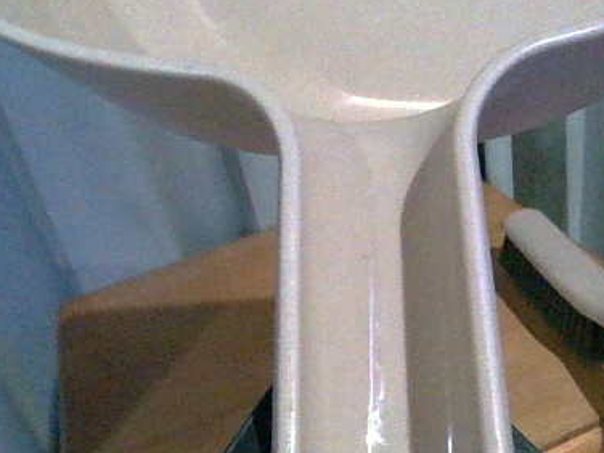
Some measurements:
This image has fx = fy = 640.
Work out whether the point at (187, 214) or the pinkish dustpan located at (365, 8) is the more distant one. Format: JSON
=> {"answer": "point at (187, 214)"}
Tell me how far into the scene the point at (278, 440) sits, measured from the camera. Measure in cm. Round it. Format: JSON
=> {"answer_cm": 7}
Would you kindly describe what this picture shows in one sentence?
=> A large, glossy, pale pinkish-white object with a channel-shaped handle fills the foreground, with a brown surface, a brush and bluish fabric behind it.
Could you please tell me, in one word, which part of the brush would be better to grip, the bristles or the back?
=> Back
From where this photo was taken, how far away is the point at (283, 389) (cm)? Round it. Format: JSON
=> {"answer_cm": 8}
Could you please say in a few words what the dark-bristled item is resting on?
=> On the brown surface
